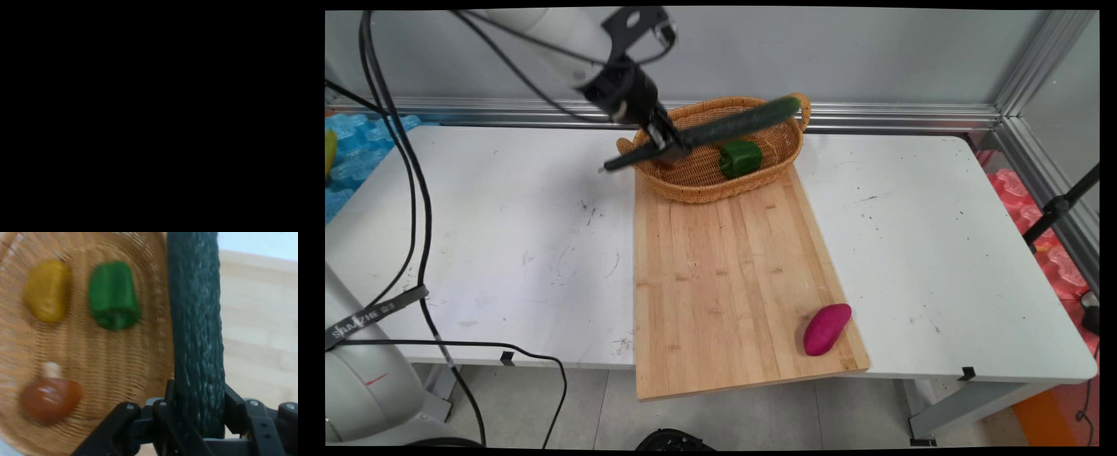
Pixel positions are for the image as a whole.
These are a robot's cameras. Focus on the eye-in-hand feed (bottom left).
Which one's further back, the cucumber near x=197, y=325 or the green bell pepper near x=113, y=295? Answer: the green bell pepper
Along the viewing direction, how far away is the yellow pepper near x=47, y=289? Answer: 0.377 m
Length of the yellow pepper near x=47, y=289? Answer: 0.087 m
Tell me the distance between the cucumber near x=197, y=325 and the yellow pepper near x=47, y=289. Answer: 0.290 m
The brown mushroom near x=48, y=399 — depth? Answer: 0.343 m
